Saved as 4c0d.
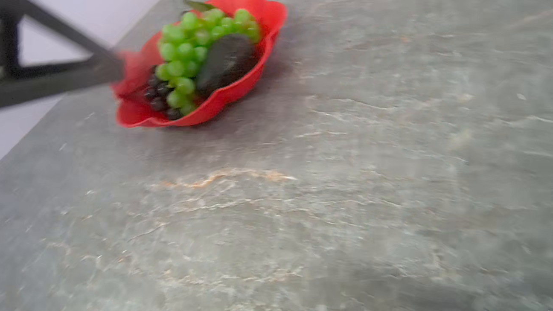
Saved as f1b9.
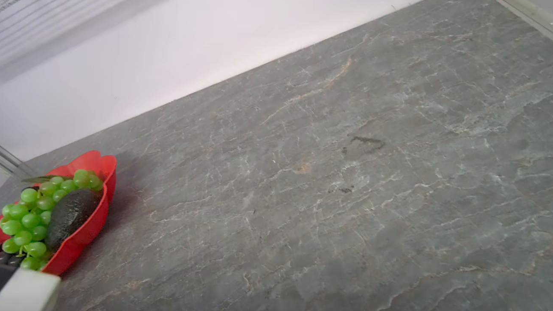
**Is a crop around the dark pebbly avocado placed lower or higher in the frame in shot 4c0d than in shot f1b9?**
higher

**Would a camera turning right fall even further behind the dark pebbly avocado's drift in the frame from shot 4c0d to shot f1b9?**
yes

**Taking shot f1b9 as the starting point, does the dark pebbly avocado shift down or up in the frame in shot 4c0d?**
up

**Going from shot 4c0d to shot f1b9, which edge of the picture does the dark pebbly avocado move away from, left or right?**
right

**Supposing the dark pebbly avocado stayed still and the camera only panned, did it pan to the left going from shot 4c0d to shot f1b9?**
no

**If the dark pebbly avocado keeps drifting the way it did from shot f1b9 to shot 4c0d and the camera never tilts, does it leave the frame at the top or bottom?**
top

